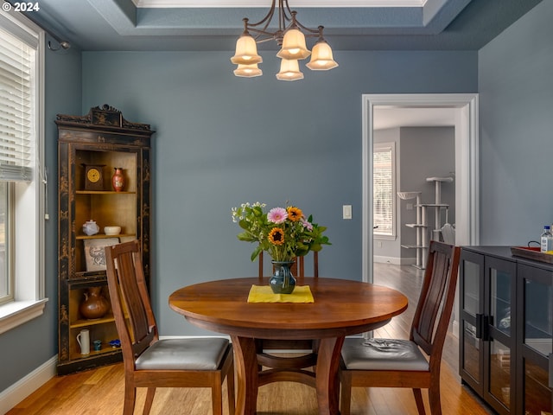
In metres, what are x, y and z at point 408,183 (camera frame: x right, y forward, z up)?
(2.53, 7.48, 0.46)

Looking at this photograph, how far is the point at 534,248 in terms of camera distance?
2.13 m

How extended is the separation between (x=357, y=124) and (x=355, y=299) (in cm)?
185

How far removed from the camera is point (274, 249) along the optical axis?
6.07 feet

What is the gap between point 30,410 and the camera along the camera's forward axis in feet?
7.50

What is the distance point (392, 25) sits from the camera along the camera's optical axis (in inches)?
109

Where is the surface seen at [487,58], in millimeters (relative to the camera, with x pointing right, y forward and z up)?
(1694, 3123, 1195)

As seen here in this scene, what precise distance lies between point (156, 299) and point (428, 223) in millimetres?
5646

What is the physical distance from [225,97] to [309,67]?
4.50 ft

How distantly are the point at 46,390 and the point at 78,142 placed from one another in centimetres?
167

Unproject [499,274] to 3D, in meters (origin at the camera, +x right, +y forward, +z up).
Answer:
(1.22, 2.13, -0.37)

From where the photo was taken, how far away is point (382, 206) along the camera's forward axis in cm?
780

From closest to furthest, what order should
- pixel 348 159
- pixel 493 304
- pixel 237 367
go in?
pixel 237 367 → pixel 493 304 → pixel 348 159

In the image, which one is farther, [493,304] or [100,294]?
[100,294]

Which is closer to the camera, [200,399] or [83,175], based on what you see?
[200,399]

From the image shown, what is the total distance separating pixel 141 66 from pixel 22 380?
2.45 metres

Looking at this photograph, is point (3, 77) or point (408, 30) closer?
point (3, 77)

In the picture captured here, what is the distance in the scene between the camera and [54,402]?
2.37 metres

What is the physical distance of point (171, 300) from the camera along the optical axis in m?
1.81

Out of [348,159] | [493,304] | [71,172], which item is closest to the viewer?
[493,304]

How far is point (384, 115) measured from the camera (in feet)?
21.1

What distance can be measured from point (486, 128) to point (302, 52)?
2081 millimetres

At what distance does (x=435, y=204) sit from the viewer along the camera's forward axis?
23.3 feet
